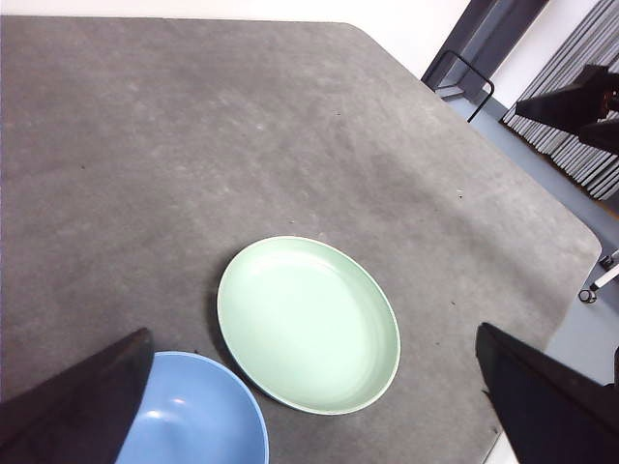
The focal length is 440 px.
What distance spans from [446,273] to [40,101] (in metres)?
0.560

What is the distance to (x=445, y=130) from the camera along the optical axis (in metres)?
0.948

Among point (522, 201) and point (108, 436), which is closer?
point (108, 436)

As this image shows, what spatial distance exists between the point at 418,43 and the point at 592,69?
1.200m

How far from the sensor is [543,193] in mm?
947

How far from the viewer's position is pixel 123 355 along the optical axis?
0.105 m

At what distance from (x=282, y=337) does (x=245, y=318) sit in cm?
4.2

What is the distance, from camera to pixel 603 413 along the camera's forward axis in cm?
7.7

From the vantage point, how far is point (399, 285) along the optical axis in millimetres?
569

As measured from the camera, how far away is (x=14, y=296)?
0.363m

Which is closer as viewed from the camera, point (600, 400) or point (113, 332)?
point (600, 400)

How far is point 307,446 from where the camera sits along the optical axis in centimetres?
38.4

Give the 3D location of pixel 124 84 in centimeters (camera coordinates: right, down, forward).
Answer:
(-26.0, -20.0, 59.6)

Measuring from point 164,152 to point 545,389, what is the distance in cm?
53.0

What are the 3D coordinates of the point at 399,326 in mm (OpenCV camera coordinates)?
(99, 112, 524)

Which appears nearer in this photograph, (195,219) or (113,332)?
(113,332)

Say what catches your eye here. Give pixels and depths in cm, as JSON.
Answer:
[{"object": "green plate", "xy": [308, 324], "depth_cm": 46.2}, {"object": "blue bowl", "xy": [194, 417], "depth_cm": 35.4}]

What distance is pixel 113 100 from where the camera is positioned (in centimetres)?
56.8
